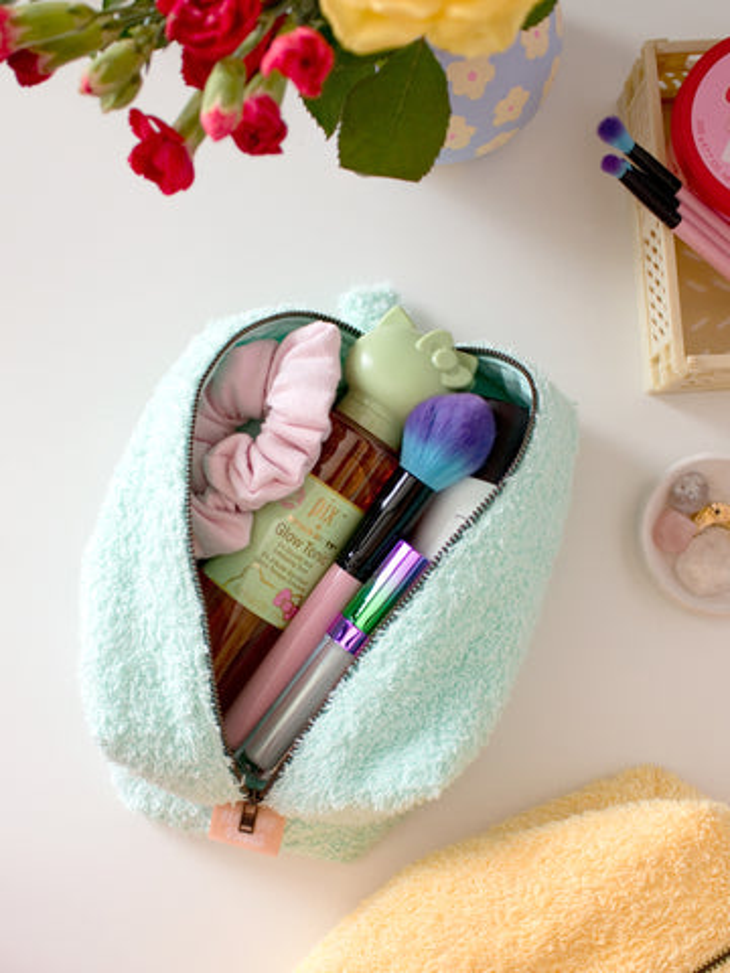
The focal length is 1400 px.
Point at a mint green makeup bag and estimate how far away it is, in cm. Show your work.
Position in the image: (382, 692)
Edge pixels: (90, 720), (564, 517)
Apparent size = √((564 − 90)² + (720 − 517)²) = 516 px
Physical size ≈ 21.3 cm
Distance from the camera = focal length × physical size / apparent size = 1400 × 21.3 / 516 = 57.8 cm
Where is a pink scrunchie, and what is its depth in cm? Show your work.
Position in the image: (278, 440)
Edge pixels: (197, 556), (317, 321)
Apparent size = √((317 − 197)² + (556 − 321)²) = 264 px
Physical size ≈ 11.1 cm
Distance from the camera = focal length × physical size / apparent size = 1400 × 11.1 / 264 = 58.9 cm
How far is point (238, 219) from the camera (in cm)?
65.2
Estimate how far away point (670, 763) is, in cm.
63.5
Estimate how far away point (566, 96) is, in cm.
65.3
